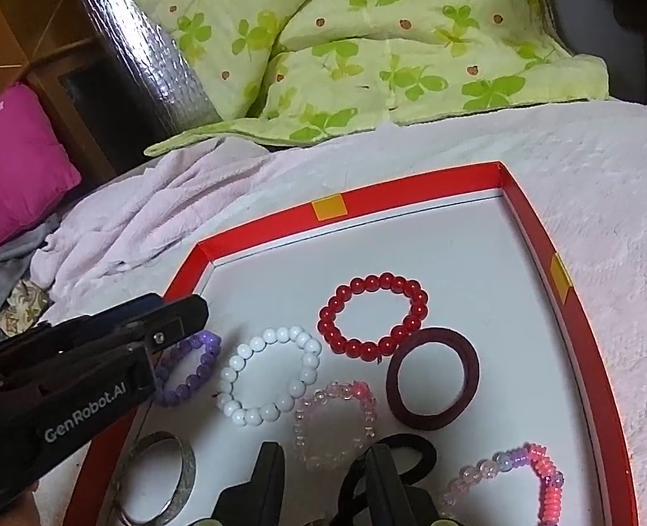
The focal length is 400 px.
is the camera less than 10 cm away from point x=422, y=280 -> no
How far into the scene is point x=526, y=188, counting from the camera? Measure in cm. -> I'd estimate 29.0 cm.
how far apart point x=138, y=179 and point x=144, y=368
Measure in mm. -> It comes to 542 mm.
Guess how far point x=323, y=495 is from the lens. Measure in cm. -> Maybe 14.9 cm.
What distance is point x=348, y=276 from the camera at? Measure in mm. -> Maybe 260 mm.
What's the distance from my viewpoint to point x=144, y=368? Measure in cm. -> Somewhere near 11.4 cm.
